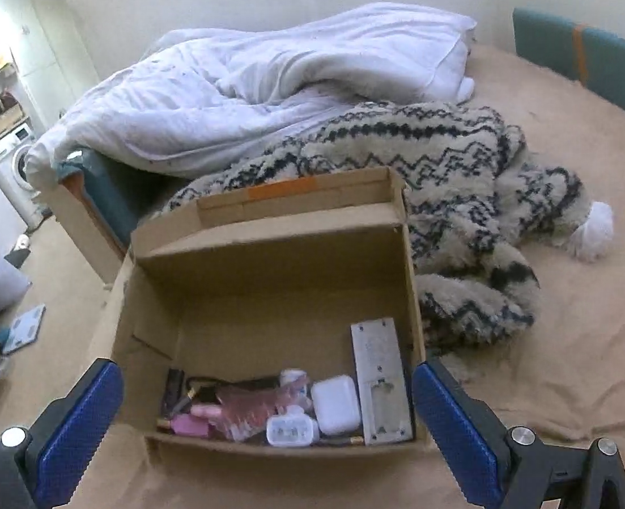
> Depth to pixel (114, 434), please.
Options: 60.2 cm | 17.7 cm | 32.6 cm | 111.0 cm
32.6 cm
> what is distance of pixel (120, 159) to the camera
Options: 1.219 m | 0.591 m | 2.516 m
0.591 m
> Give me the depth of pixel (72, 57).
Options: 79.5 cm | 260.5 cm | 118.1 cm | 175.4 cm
260.5 cm
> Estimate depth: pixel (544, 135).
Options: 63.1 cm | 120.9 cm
63.1 cm
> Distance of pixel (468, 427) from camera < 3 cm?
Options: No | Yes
No
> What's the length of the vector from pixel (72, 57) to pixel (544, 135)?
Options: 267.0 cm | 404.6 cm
404.6 cm
